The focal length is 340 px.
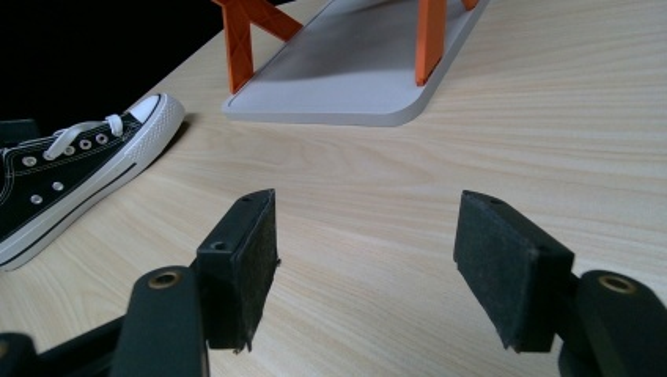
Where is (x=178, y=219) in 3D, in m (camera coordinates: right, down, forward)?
(-0.131, 0.026, 0.288)

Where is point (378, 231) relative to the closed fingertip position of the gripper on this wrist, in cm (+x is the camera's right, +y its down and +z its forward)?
(1.6, 1.8, 7.8)

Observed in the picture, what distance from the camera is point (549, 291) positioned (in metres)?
0.07

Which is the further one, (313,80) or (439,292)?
(313,80)

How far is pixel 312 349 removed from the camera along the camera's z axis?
0.16 metres

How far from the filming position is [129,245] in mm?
292

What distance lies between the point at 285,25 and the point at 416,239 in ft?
1.16

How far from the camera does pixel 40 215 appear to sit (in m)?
0.34

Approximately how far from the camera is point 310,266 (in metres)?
0.19

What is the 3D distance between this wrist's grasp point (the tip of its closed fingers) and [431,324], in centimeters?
6.9

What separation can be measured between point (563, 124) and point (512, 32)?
12.0 cm

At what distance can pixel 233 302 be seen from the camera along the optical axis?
7.3cm

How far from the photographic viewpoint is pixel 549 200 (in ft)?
0.52

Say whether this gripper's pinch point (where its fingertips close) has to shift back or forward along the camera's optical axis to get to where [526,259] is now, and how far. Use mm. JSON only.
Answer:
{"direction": "back", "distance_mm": 46}

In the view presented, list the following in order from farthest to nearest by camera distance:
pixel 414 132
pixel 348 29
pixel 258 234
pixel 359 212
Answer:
pixel 348 29, pixel 414 132, pixel 359 212, pixel 258 234

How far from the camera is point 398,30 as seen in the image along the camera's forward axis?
12.68 inches

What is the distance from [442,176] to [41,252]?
41.4 cm

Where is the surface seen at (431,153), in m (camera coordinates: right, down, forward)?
(0.062, -0.022, 0.213)

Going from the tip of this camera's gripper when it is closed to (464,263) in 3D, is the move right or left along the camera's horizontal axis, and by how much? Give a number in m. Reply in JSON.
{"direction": "right", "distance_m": 0.028}

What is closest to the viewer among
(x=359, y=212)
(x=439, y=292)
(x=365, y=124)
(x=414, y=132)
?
(x=439, y=292)

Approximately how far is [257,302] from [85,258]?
1.009 feet

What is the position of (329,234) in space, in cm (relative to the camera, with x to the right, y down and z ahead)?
(-0.2, 2.8, 20.4)

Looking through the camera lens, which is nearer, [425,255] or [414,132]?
[425,255]

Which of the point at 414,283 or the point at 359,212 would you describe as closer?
the point at 414,283

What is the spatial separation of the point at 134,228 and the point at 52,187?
11.2 centimetres

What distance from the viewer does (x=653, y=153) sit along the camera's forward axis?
0.15m

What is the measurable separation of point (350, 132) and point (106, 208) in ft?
0.92
